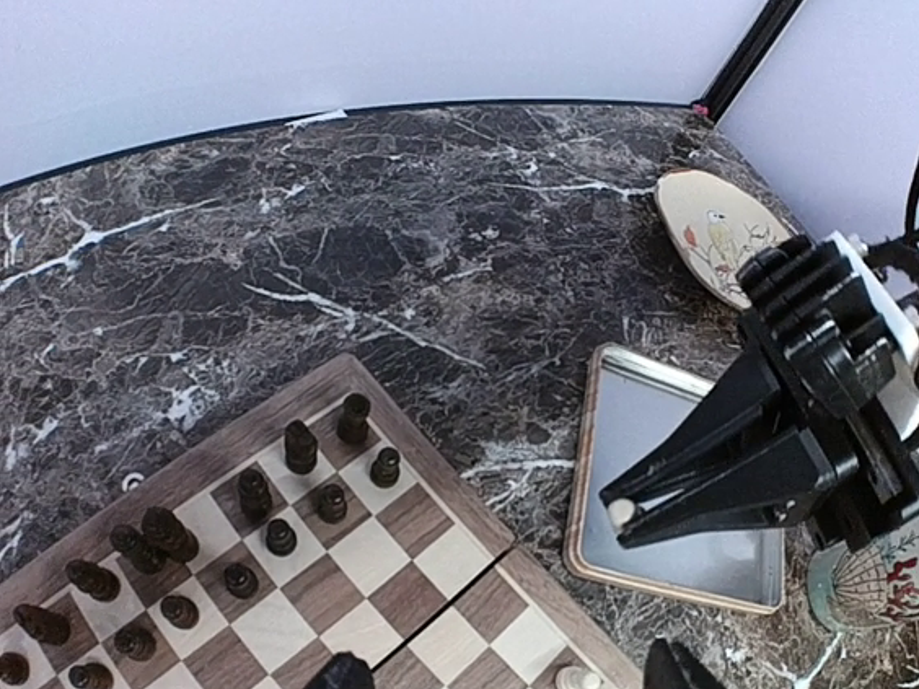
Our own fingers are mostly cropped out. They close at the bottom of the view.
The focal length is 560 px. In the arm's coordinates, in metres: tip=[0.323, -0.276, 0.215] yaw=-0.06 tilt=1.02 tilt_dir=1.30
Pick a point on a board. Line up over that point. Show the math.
Board: pixel (419, 574)
Where the gripper would land: (382, 684)
Gap right in the picture ≈ 0.014 m
Gap up in the picture ≈ 0.057 m
Picture right, in the arm's axes = (cos(yaw), sin(yaw)) = (cos(-0.06), sin(-0.06)) = (0.998, -0.060)
Picture up, in the arm's axes = (-sin(yaw), cos(yaw)) = (0.060, 0.998)
Move = gap right × picture right + gap up × picture up = 0.014 × (0.998, -0.060) + 0.057 × (0.060, 0.998) = (0.017, 0.056) m
New position = tip + move = (0.323, -0.276) + (0.017, 0.056) = (0.340, -0.220) m
Distance to move = √(0.017² + 0.056²) = 0.059 m
Already lined up (within 0.02 m)? 0.059 ≥ 0.02, so no
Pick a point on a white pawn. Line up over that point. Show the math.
White pawn: pixel (574, 680)
Where the gripper would land: (382, 684)
Gap right in the picture ≈ 0.090 m
Gap up in the picture ≈ 0.003 m
Picture right, in the arm's axes = (cos(yaw), sin(yaw)) = (cos(-0.06), sin(-0.06)) = (0.998, -0.060)
Picture up, in the arm's axes = (-sin(yaw), cos(yaw)) = (0.060, 0.998)
Move = gap right × picture right + gap up × picture up = 0.090 × (0.998, -0.060) + 0.003 × (0.060, 0.998) = (0.090, -0.002) m
New position = tip + move = (0.323, -0.276) + (0.090, -0.002) = (0.413, -0.278) m
Distance to move = √(0.090² + (-0.002)²) = 0.090 m
Already lined up (within 0.02 m)? 0.090 ≥ 0.02, so no
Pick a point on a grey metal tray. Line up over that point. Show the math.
Grey metal tray: pixel (639, 398)
Where the gripper would land: (382, 684)
Gap right in the picture ≈ 0.169 m
Gap up in the picture ≈ 0.198 m
Picture right, in the arm's axes = (cos(yaw), sin(yaw)) = (cos(-0.06), sin(-0.06)) = (0.998, -0.060)
Picture up, in the arm's axes = (-sin(yaw), cos(yaw)) = (0.060, 0.998)
Move = gap right × picture right + gap up × picture up = 0.169 × (0.998, -0.060) + 0.198 × (0.060, 0.998) = (0.181, 0.187) m
New position = tip + move = (0.323, -0.276) + (0.181, 0.187) = (0.504, -0.089) m
Distance to move = √(0.181² + 0.187²) = 0.260 m
Already lined up (within 0.02 m)? 0.260 ≥ 0.02, so no
